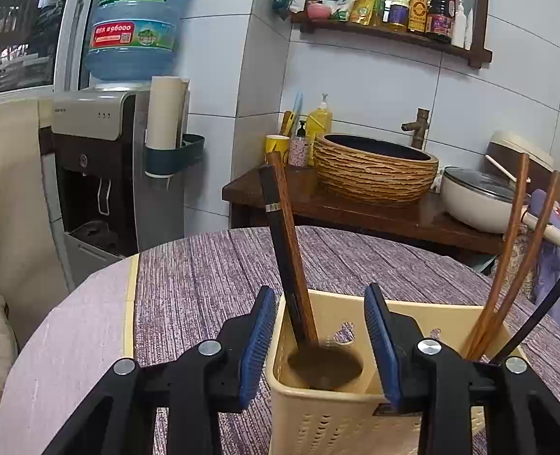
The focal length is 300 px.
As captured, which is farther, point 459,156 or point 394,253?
point 459,156

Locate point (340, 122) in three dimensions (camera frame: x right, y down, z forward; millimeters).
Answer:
(223, -400, 1058)

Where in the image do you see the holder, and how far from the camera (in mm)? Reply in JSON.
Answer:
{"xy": [343, 437], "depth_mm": 124}

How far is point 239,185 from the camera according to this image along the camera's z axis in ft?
2.67

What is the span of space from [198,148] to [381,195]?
49.2cm

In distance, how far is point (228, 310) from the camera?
1.179 feet

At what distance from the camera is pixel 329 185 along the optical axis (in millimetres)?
808

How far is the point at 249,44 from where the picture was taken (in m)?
0.70

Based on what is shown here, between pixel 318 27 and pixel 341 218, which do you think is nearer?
pixel 341 218

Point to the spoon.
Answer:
(324, 366)

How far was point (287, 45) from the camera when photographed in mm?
969

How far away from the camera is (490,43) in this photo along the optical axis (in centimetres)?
75.5

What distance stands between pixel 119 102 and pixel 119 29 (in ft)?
0.67

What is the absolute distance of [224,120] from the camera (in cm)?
77.8

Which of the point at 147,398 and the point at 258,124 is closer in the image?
the point at 147,398

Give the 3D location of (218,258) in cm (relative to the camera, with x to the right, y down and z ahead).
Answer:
(-9.7, 4.9, 46.0)

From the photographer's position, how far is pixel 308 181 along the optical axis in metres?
0.90

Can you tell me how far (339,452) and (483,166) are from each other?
3.882 feet

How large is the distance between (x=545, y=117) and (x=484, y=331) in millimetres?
1251
